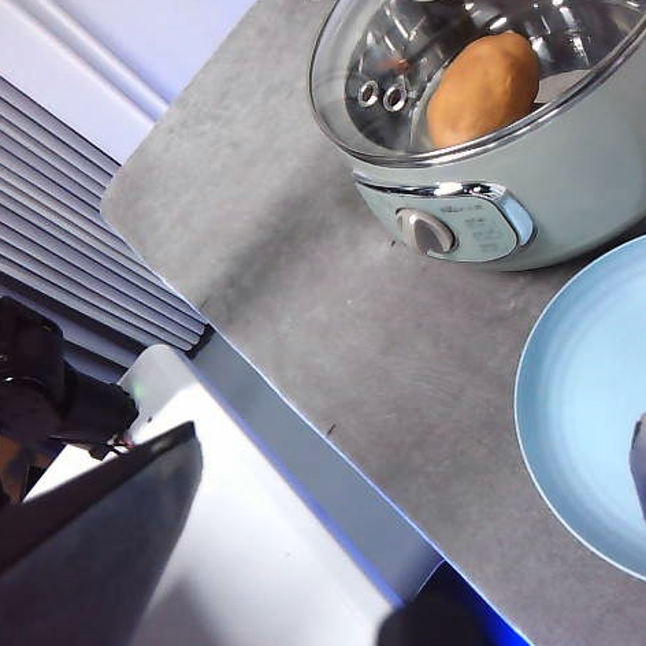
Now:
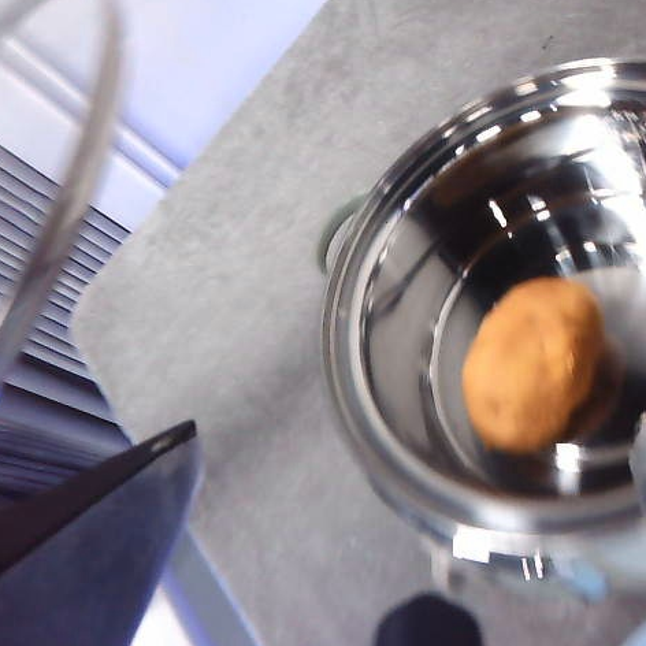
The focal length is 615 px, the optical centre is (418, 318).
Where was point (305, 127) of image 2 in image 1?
[302, 21]
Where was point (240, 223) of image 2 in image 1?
[247, 102]
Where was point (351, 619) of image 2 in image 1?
[349, 353]
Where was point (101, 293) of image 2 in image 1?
[127, 178]
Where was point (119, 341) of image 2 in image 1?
[145, 208]
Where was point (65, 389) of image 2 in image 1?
[83, 334]
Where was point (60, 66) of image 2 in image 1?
[78, 20]
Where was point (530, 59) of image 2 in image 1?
out of view
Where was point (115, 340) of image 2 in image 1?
[141, 208]
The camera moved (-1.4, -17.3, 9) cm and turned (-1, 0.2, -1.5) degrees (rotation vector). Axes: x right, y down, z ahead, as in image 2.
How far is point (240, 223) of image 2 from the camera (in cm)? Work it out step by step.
Match in image 1: (247, 102)
Lens distortion: small
Without the rotation = (247, 102) rotated by (1, -0.2, 1.5) degrees = (249, 85)
Disparity in y = 85 - 223 = -138 px
Pixels from centre = 85 - 318 = -233 px
Depth = (focal length * move down - pixels from centre * move ahead) / disparity = (615 * (-17.3) - (-233) * 9) / (-138) = (-10639.5 - (-2097)) / (-138) = -8542.5 / (-138) = 61.9 cm
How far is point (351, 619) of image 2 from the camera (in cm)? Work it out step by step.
Match in image 1: (349, 353)
Lens distortion: small
Without the rotation = (349, 353) rotated by (1, -0.2, 1.5) degrees = (346, 340)
Disparity in y = 340 - 619 = -279 px
Pixels from centre = 340 - 318 = 22 px
Depth = (focal length * move down - pixels from centre * move ahead) / disparity = (615 * (-17.3) - 22 * 9) / (-279) = (-10639.5 - 198) / (-279) = -10837.5 / (-279) = 38.8 cm
